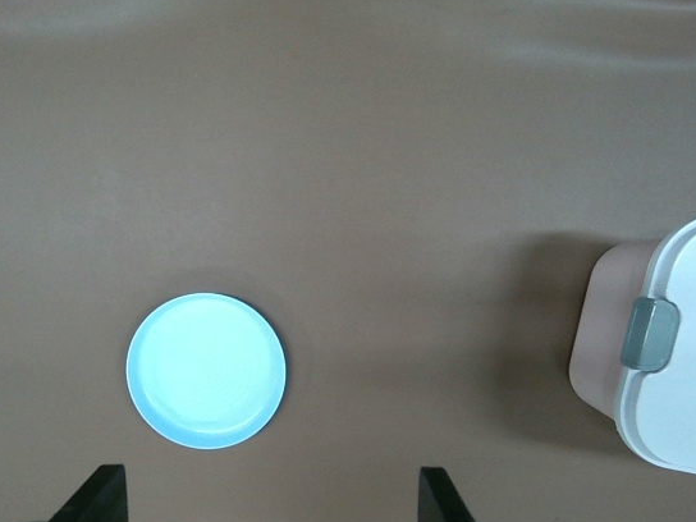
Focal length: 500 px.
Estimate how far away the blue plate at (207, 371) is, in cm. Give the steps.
Real size ≈ 18.8 cm
Edge pixels: (126, 371), (285, 371)
Size in pixels = 285 − 126 = 159 px
Depth = focal length × real size ÷ size in pixels = 500 × 18.8 ÷ 159 = 59.1 cm
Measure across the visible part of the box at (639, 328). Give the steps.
Real size ≈ 20.6 cm
Edge pixels: (639, 243), (639, 454)
Size in pixels = 454 − 243 = 211 px
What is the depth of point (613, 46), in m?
0.555
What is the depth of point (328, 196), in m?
0.575
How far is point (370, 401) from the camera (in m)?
0.602
